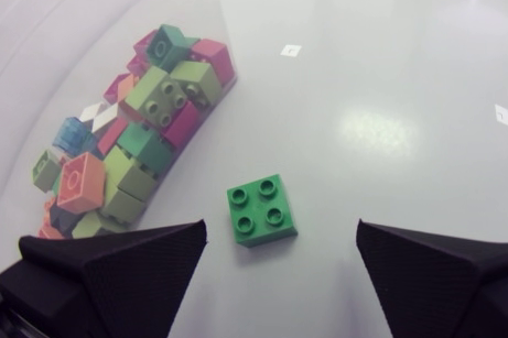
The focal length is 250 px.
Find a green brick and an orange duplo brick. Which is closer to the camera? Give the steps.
Green brick: at (260, 210), depth ≈ 12.8 cm
Orange duplo brick: at (82, 188), depth ≈ 10.5 cm
Depths: 10.5 < 12.8
Closer: orange duplo brick
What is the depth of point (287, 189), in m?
0.151
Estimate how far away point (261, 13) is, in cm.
25.0
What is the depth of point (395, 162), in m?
0.145
